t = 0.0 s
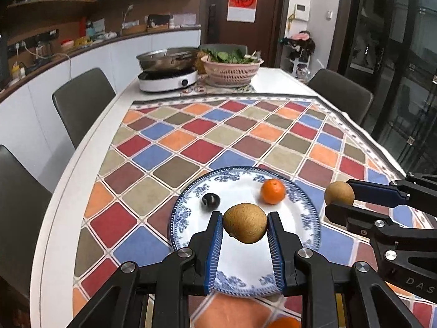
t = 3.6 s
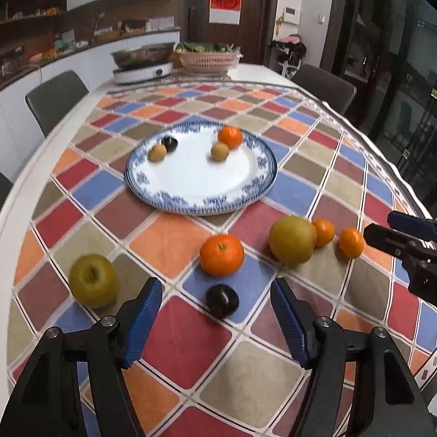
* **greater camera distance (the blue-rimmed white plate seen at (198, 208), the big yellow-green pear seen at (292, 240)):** The blue-rimmed white plate.
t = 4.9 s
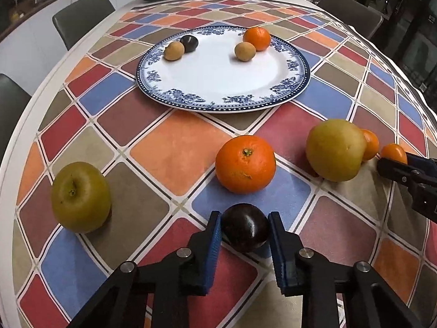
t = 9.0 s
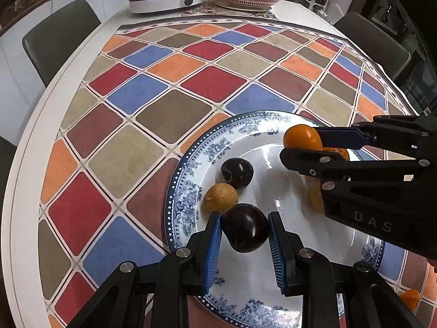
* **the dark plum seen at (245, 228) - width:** 1.0 inches.
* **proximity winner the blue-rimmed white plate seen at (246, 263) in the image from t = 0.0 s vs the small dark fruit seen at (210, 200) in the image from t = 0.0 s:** The blue-rimmed white plate.
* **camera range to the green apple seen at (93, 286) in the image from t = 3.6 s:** 5.6 inches.
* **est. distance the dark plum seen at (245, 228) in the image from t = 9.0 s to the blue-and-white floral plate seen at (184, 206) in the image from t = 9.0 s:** 2.5 inches.
